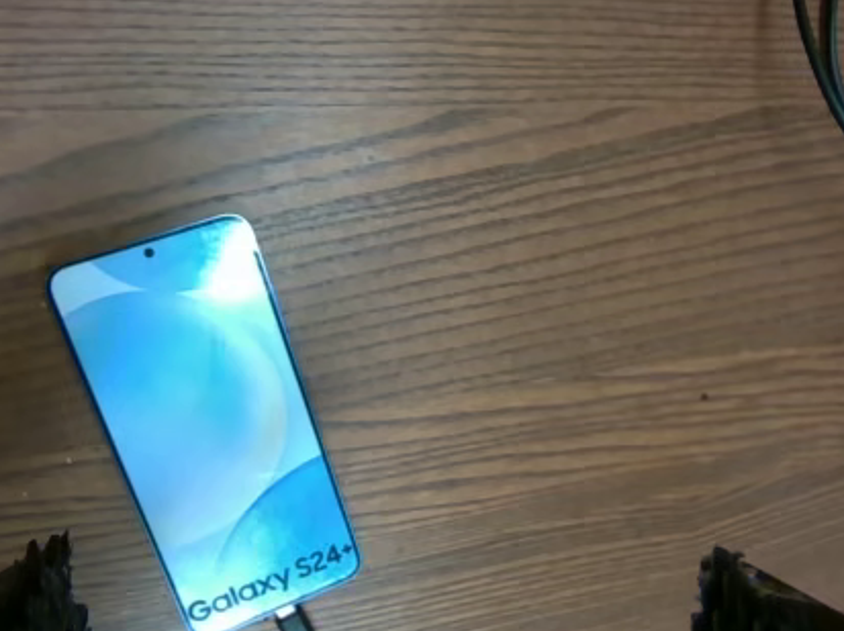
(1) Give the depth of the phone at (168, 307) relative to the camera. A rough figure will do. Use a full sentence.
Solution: Looking through the camera, the phone at (168, 307) is about 10 in away.
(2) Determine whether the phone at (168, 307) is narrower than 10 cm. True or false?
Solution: True
